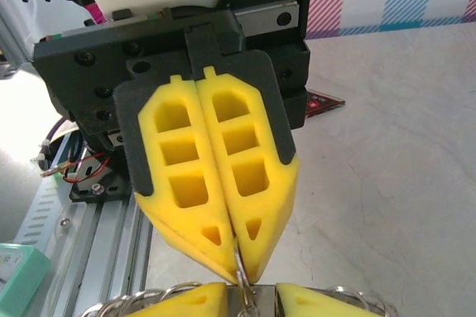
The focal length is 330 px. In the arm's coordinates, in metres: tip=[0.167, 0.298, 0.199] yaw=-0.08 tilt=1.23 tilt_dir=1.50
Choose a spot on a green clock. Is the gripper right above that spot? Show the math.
Green clock: pixel (16, 267)
Going straight down, the gripper lands at: (252, 305)
Offset right in the picture ≈ -0.213 m
Offset up in the picture ≈ 0.102 m
Picture right, in the arm's axes = (cos(yaw), sin(yaw)) = (cos(-0.08), sin(-0.08)) = (0.997, -0.080)
Picture up, in the arm's axes = (-sin(yaw), cos(yaw)) = (0.080, 0.997)
Move = offset right × picture right + offset up × picture up = -0.213 × (0.997, -0.080) + 0.102 × (0.080, 0.997) = (-0.204, 0.119) m
New position = tip + move = (0.167, 0.298) + (-0.204, 0.119) = (-0.037, 0.417) m
Length of the move = √((-0.204)² + 0.119²) = 0.236 m
Lined up (within 0.02 m)? 0.236 ≥ 0.02, so no
